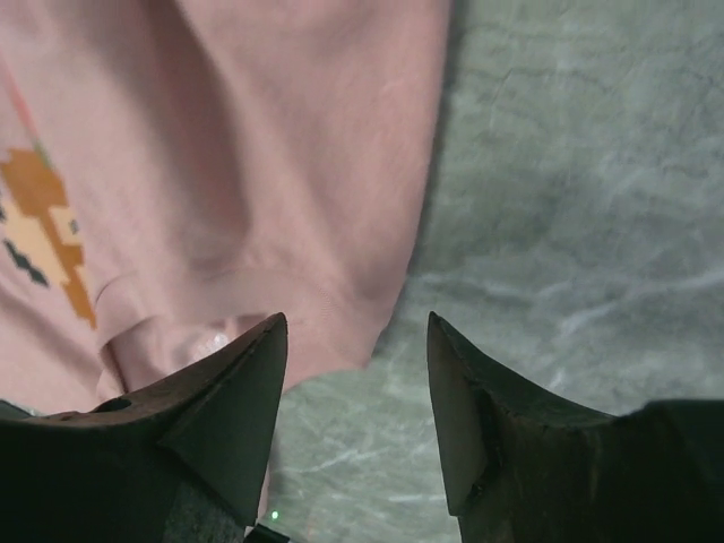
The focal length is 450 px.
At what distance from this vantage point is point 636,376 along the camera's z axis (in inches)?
6.38

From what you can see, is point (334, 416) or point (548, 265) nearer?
point (548, 265)

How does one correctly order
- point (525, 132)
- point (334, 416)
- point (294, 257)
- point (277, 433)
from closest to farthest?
point (525, 132), point (294, 257), point (334, 416), point (277, 433)

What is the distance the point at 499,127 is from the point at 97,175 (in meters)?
0.138

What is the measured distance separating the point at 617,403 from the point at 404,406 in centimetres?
9.1

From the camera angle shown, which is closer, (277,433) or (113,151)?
(113,151)

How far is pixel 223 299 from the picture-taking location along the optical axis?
19.0cm

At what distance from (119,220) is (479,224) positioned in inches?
5.27

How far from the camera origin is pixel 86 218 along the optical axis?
184mm

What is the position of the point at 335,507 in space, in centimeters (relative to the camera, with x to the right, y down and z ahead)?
(-2.4, 16.4, 30.6)

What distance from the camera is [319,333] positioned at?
0.196 metres

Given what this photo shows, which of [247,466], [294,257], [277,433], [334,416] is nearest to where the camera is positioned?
[247,466]

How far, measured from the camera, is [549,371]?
0.569ft

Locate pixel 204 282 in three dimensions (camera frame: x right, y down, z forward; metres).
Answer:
(-0.068, 0.005, 0.183)

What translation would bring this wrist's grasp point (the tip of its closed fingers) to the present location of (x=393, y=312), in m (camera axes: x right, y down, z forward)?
(0.014, -0.001, 0.031)

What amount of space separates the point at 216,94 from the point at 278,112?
2.1 cm

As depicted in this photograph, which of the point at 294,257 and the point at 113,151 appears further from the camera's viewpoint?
the point at 294,257

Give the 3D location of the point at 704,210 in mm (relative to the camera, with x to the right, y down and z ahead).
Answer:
(92, -16, 122)

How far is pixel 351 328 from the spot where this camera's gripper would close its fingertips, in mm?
44

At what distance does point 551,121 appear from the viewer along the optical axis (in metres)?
0.120

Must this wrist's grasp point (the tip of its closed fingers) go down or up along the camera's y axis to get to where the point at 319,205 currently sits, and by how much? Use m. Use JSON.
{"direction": "up", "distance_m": 0.041}

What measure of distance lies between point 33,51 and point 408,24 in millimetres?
114

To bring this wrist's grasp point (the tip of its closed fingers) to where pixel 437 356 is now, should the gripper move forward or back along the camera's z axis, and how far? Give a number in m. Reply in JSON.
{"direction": "back", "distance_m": 0.027}

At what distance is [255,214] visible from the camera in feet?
0.557

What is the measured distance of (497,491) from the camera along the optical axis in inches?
2.62

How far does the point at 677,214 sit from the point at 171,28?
6.17 inches

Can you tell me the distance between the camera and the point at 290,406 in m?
0.245
